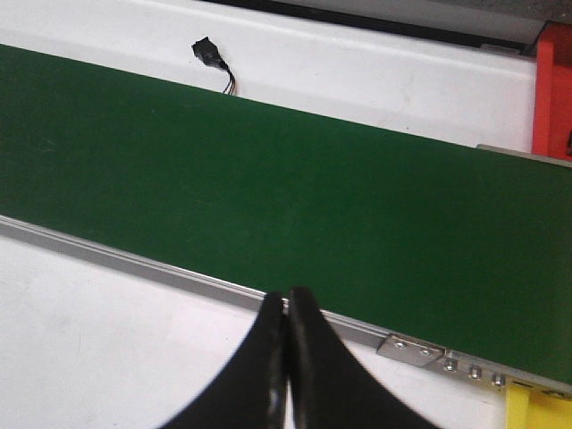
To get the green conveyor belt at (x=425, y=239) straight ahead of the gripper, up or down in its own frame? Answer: down
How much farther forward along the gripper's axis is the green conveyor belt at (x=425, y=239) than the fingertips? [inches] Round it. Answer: approx. 6in
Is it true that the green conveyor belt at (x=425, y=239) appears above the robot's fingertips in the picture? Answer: yes
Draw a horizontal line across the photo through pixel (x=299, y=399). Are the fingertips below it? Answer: no
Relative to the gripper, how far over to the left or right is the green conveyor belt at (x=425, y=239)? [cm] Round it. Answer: right by 9cm
